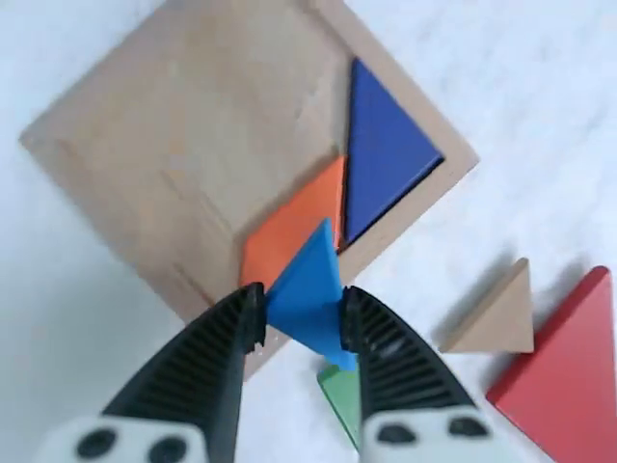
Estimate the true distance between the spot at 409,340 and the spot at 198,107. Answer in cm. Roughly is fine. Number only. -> 12
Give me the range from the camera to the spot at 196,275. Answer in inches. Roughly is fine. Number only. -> 6
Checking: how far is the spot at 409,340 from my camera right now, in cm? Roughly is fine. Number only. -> 10
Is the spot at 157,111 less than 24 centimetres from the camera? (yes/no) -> Yes
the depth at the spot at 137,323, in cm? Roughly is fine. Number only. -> 16
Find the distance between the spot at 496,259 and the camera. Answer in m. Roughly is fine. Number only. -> 0.17
